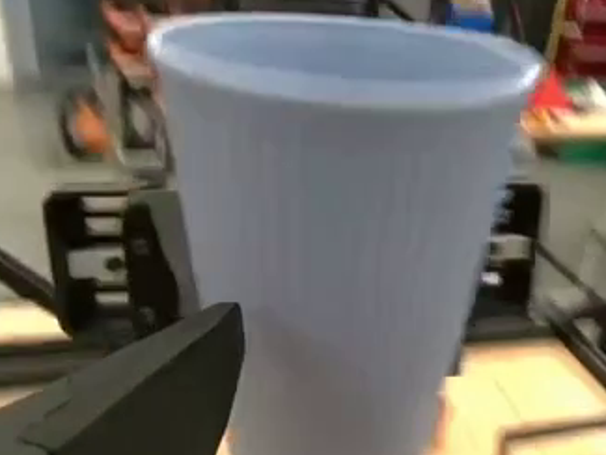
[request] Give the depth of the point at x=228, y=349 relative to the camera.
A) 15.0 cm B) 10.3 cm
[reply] B)
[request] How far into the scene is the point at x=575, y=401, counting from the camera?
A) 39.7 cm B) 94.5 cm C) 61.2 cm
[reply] C)
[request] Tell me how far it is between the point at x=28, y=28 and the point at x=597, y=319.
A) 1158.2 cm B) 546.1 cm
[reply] B)
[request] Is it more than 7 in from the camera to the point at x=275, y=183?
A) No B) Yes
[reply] A)
